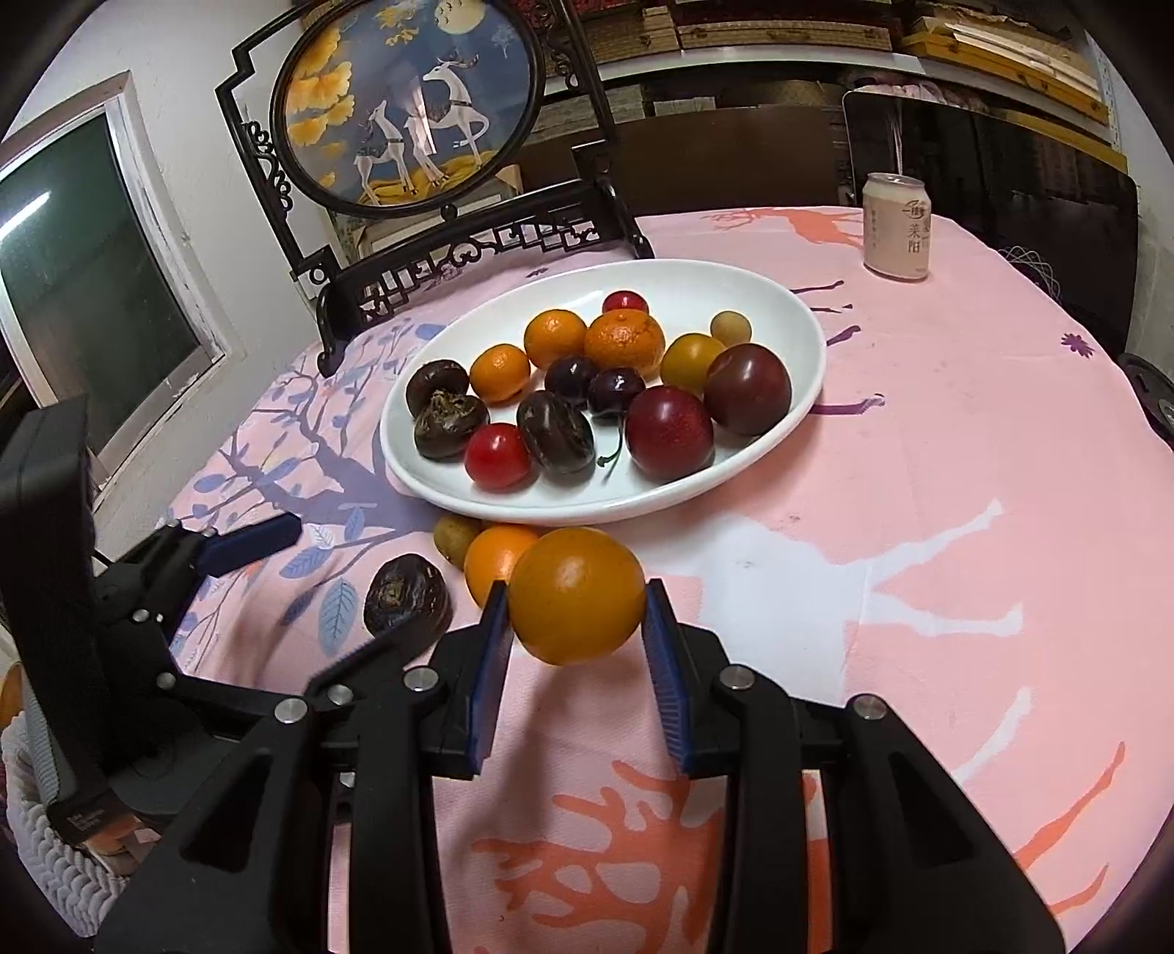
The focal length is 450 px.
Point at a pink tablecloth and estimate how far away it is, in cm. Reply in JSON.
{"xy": [916, 456], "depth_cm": 16.8}
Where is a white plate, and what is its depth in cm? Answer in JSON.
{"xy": [799, 323], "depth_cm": 22.1}
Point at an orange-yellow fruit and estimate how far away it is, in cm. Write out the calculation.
Location: (576, 594)
Endpoints: (511, 598), (645, 594)
Size in pixels = sqrt((645 - 511)**2 + (598 - 594)**2) = 134 px
Actual size ~ 3.4 cm
Depth = focal length * actual size / size in pixels = 450 * 3.4 / 134 = 11.4 cm
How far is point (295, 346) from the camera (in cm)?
118.5
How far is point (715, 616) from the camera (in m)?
0.151
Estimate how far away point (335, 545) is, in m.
0.233
